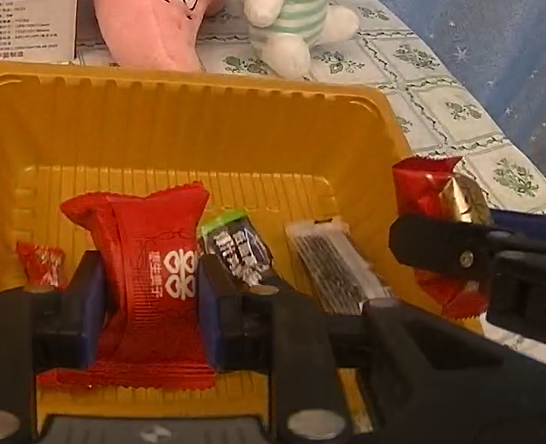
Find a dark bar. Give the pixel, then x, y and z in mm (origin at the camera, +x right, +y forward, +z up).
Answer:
(330, 266), at (33, 322, -26)

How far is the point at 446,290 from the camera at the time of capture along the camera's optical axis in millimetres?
190

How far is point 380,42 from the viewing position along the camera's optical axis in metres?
0.555

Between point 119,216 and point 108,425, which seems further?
point 119,216

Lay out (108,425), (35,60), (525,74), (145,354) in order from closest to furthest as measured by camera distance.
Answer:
(108,425) < (145,354) < (35,60) < (525,74)

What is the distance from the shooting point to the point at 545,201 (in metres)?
0.463

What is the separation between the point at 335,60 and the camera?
509mm

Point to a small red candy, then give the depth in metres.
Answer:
(41, 263), 0.272 metres

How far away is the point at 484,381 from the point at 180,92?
0.281 metres

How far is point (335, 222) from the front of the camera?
14.08 inches

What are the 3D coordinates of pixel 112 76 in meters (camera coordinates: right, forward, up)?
(-0.092, 0.305, 0.084)

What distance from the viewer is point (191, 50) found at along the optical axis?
15.22 inches

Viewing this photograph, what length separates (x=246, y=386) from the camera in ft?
0.914

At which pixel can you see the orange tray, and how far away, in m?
[169,106], 0.327 m

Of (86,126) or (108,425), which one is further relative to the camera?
(86,126)

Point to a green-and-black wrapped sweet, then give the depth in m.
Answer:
[236,244], 0.318 m

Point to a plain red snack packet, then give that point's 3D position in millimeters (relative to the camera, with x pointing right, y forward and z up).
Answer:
[153,263], at (-31, 142, -11)

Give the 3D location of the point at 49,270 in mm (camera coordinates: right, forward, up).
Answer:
(-114, 272, -28)

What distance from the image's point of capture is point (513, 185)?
0.462m

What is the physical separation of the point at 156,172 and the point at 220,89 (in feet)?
0.231

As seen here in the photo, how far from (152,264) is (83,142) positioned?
212mm

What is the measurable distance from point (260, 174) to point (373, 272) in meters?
0.109
